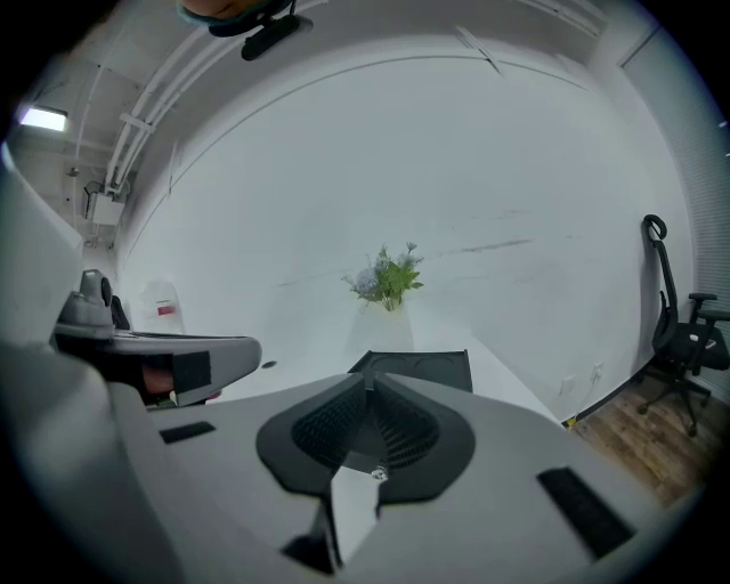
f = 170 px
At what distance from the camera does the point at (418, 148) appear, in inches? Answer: 19 in
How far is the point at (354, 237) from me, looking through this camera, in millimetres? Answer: 558 mm
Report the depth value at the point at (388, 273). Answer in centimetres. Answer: 36 cm
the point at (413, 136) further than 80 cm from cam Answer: no
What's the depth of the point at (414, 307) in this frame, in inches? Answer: 21 in
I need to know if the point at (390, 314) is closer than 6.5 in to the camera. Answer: no
